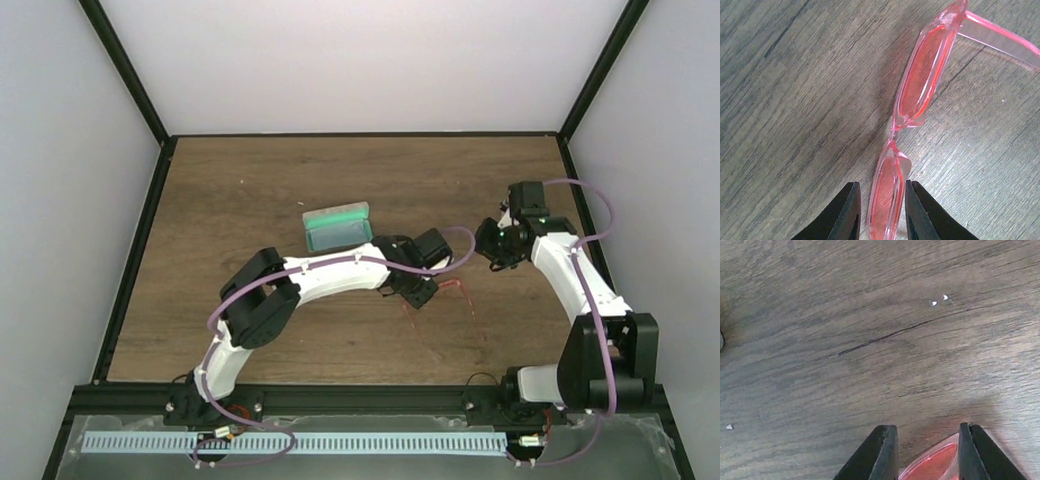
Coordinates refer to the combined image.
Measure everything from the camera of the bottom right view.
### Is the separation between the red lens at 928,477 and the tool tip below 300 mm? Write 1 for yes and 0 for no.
1

